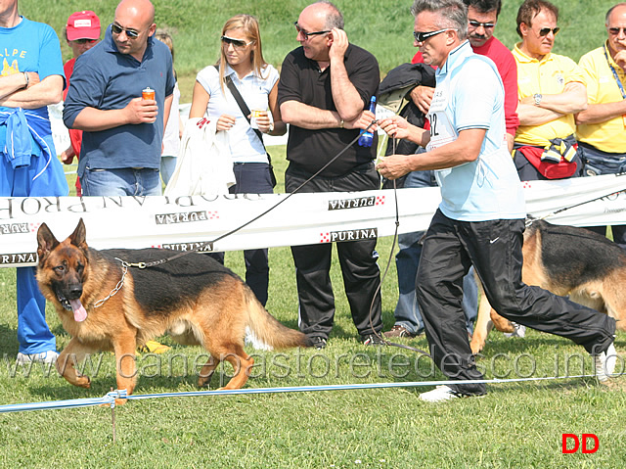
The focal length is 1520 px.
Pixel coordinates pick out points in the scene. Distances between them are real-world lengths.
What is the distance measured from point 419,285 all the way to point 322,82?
3031 millimetres

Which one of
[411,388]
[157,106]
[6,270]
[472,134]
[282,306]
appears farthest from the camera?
[6,270]

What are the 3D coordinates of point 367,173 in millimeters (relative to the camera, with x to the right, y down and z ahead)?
(442, -494, 12406)

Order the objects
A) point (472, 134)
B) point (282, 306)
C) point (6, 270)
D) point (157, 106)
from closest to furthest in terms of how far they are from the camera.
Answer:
point (472, 134)
point (157, 106)
point (282, 306)
point (6, 270)

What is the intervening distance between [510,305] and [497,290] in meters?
0.13

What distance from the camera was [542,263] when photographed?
39.3 ft

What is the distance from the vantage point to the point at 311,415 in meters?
8.98

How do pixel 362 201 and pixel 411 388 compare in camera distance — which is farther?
pixel 362 201

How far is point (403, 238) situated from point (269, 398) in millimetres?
4057

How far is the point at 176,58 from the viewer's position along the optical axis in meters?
69.5

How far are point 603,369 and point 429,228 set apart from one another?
1455 millimetres

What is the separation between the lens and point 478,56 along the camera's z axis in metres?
8.70

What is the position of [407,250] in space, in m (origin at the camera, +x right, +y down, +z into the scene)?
(0.83, 0.14, 13.45)

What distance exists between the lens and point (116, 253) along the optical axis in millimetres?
10625

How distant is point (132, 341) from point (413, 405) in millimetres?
1973

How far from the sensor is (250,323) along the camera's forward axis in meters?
10.7

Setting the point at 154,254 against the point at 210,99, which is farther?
the point at 210,99

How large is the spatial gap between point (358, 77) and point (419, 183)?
1670mm

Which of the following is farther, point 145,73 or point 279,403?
point 145,73

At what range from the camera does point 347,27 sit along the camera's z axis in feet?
250

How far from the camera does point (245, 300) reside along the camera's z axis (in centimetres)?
1066

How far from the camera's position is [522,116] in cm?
1254

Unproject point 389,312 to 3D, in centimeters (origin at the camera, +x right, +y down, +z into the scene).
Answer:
(74, 76, 1478)
